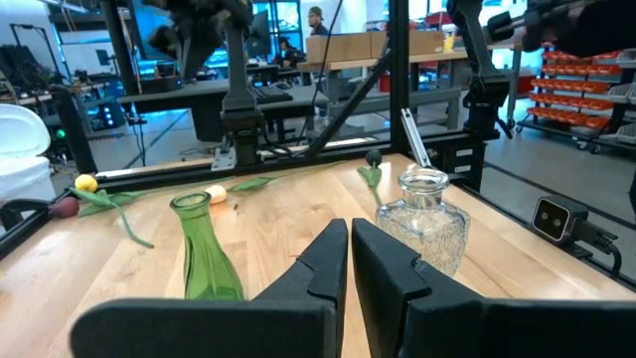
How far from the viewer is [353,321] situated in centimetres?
31.0

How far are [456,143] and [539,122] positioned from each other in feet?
13.972

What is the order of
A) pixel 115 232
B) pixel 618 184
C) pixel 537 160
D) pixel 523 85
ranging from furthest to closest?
pixel 523 85, pixel 537 160, pixel 618 184, pixel 115 232

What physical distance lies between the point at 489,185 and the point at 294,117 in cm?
226.7

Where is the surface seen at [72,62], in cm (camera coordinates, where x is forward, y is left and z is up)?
(401.8, 313.9, 151.8)

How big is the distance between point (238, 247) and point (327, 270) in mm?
399

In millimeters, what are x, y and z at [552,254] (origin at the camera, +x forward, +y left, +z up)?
(380, -276, -85)

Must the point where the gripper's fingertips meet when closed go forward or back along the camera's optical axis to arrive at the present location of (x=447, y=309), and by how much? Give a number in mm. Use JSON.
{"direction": "back", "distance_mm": 65}

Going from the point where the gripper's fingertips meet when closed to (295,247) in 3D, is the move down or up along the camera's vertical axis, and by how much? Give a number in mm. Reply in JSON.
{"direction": "down", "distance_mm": 69}

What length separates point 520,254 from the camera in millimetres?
385

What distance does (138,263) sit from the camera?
42.7cm

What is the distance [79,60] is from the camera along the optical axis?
13.301ft

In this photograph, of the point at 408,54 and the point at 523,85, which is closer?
the point at 408,54

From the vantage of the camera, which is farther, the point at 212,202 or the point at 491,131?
the point at 491,131

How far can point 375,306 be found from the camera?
8.0cm

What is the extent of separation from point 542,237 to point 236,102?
576 mm

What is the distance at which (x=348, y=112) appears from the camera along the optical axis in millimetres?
738

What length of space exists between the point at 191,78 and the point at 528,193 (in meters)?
2.999

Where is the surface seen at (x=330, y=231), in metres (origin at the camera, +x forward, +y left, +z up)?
(0.094, -0.003, -0.014)

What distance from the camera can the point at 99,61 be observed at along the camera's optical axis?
416.9 cm

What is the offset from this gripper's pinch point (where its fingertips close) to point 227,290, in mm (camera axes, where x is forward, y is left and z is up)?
(206, 102, -88)

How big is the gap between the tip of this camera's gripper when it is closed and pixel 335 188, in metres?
0.504

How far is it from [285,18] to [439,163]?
12.450 feet

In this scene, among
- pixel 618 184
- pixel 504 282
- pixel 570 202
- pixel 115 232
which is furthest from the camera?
pixel 618 184

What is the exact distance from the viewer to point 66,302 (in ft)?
1.194

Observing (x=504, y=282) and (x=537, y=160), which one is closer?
(x=504, y=282)

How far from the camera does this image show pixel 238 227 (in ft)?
1.642
